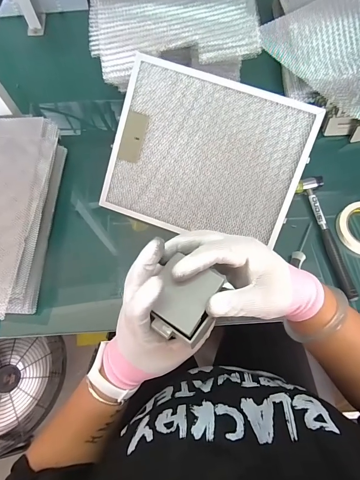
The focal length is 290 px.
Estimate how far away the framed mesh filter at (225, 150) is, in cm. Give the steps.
Opposite edges: (116, 129), (298, 184)
Physical span ≈ 34.5 cm
Apparent span = √((298 − 116)² + (184 − 129)²) = 190 px
Depth = focal length × physical span ÷ apparent span = 290 × 34.5 ÷ 190 = 52.7 cm
